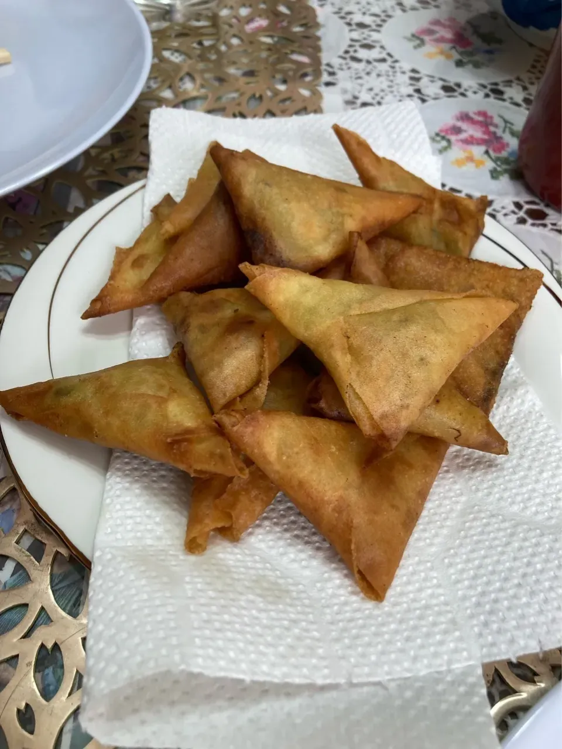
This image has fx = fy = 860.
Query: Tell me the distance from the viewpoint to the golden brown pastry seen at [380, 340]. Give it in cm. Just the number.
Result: 32.7
